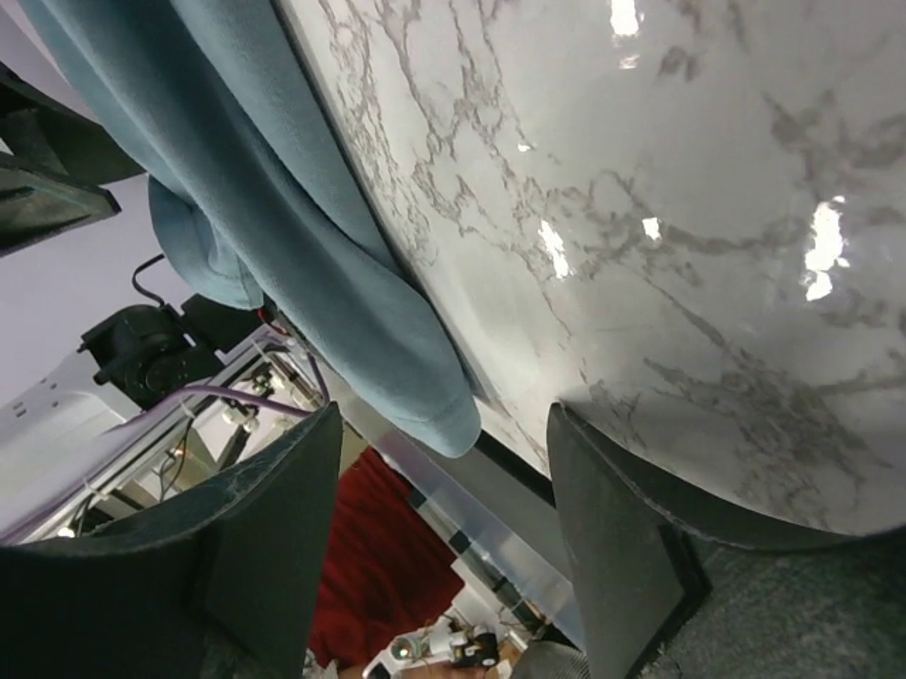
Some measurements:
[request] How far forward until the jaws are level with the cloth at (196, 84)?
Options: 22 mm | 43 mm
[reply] 43 mm
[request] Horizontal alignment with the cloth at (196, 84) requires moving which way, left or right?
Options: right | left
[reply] left
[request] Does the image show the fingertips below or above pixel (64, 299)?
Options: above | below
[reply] below
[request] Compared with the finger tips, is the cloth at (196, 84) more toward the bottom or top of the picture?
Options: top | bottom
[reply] top
